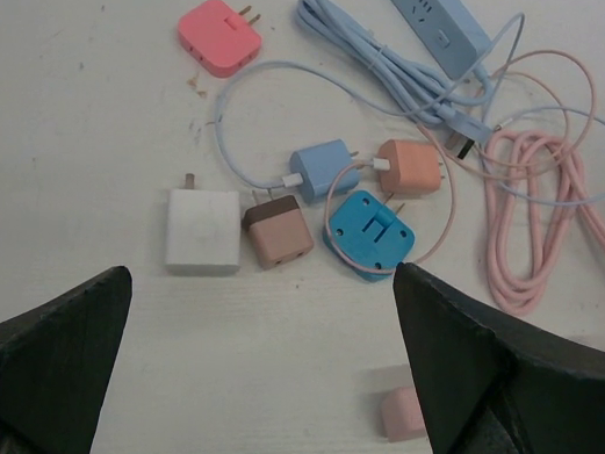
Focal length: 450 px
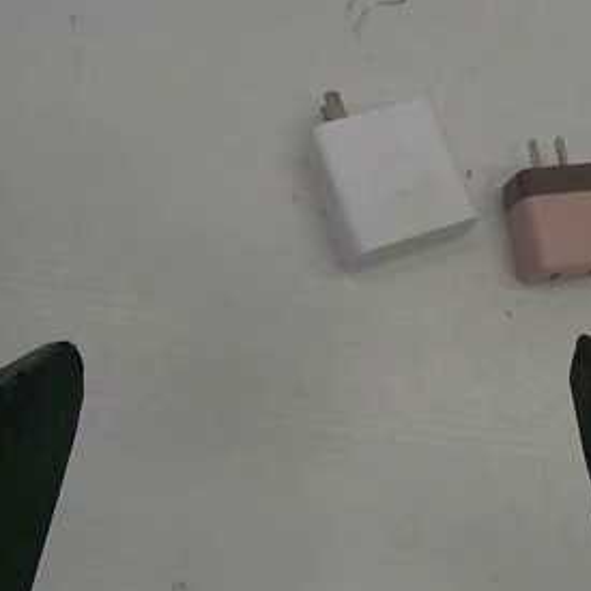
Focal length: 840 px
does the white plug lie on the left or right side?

right

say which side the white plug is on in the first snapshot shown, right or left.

left

